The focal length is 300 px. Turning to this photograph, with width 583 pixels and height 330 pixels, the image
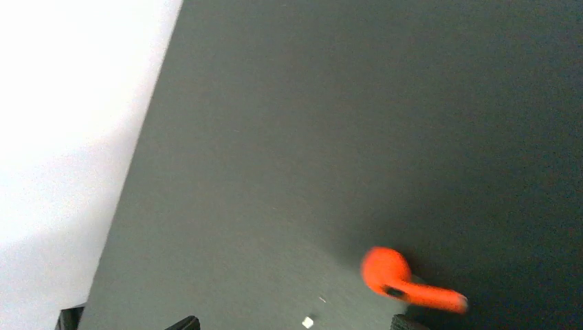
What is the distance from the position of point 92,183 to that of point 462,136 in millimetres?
435

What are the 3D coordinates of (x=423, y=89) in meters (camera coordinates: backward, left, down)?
(-0.116, -0.053, -0.030)

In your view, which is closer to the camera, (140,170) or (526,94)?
(526,94)

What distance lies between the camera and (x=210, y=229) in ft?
0.666

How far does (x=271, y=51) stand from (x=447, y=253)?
0.483 feet

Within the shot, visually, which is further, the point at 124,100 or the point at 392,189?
the point at 124,100

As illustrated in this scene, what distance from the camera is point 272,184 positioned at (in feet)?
0.548

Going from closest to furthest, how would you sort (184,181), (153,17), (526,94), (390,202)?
(526,94)
(390,202)
(184,181)
(153,17)

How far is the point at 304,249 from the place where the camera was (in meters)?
0.145

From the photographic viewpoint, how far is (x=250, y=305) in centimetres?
16.5

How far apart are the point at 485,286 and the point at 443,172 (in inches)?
1.52

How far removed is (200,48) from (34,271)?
1.262 feet

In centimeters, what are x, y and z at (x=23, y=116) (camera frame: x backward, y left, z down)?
(-32.0, 28.8, -5.4)

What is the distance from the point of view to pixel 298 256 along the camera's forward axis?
14.7cm

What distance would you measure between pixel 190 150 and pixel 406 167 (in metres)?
0.175

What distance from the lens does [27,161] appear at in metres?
0.340

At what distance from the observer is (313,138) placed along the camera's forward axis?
0.151 meters

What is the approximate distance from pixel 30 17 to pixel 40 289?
350mm

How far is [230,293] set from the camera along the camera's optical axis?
178 millimetres

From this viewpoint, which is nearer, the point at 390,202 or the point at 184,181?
the point at 390,202

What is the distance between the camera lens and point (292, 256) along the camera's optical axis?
5.87 inches

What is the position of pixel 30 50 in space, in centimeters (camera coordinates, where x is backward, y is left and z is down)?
(-30.2, 26.4, -11.9)

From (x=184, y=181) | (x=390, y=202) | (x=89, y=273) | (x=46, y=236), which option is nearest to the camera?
(x=390, y=202)
